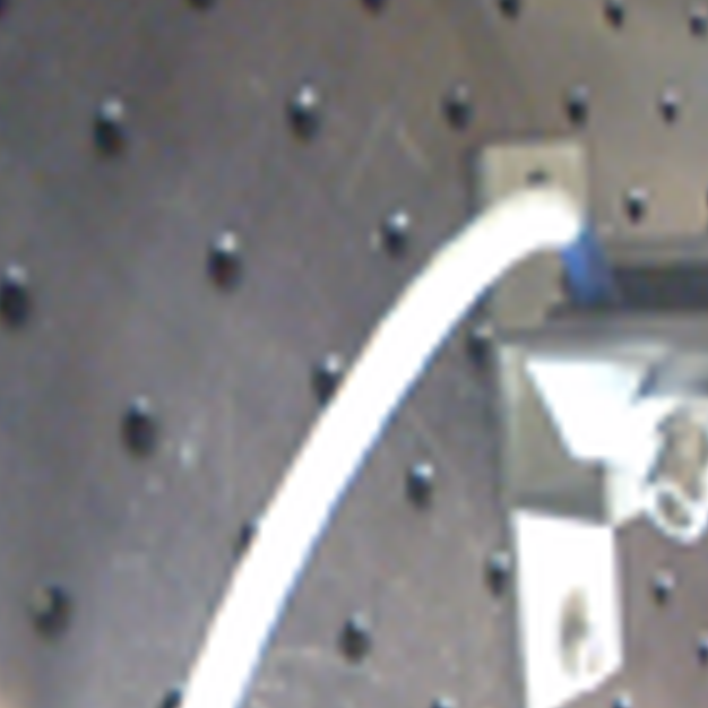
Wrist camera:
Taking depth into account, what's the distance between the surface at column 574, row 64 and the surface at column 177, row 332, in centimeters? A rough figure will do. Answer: 10 centimeters
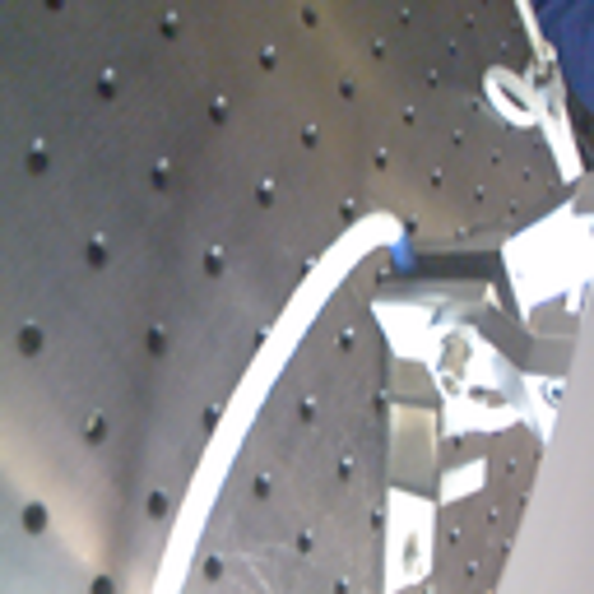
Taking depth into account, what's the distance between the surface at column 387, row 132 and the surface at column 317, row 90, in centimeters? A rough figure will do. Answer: 3 centimeters
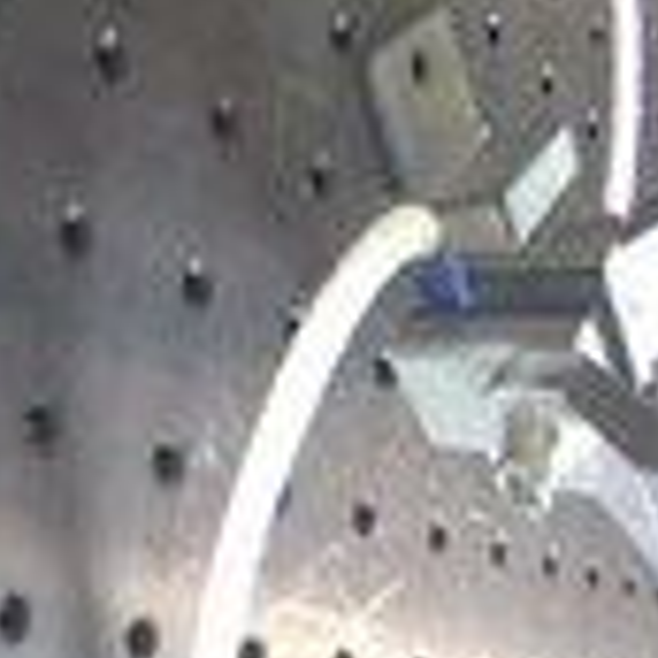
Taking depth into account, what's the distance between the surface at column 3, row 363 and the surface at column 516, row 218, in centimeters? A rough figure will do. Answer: 10 centimeters
